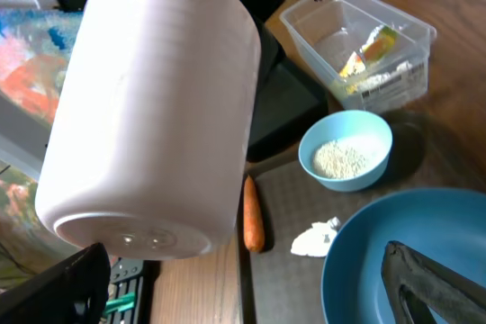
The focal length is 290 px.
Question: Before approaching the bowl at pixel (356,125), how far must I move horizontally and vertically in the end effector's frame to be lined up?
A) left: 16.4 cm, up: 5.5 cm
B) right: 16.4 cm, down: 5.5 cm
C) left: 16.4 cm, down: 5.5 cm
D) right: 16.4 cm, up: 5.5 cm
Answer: B) right: 16.4 cm, down: 5.5 cm

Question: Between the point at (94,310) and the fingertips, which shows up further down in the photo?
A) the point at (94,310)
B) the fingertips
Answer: A) the point at (94,310)

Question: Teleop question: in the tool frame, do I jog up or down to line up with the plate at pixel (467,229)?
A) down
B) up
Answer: A) down

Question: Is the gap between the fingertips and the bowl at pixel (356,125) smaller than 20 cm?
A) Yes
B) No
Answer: B) No

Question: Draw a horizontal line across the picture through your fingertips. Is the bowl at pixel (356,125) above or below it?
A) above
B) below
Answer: A) above

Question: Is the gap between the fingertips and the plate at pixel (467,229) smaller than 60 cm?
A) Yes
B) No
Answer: A) Yes

